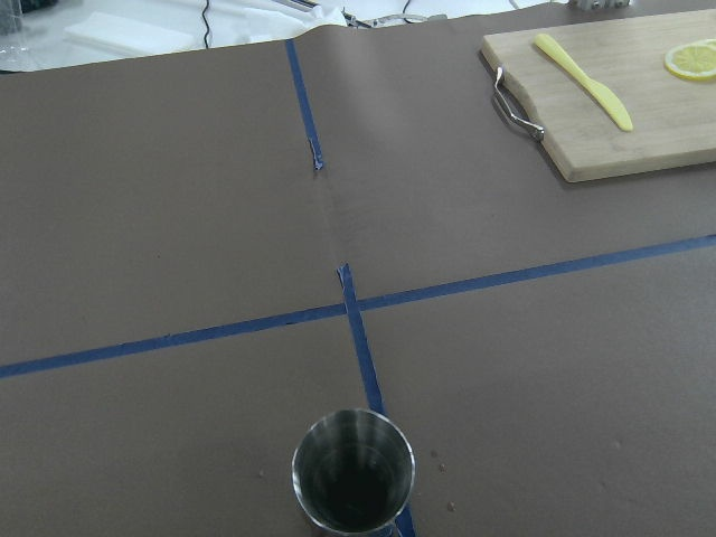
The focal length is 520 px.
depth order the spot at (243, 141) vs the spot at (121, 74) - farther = The spot at (121, 74)
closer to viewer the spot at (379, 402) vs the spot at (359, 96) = The spot at (379, 402)
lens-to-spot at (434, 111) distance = 531 millimeters
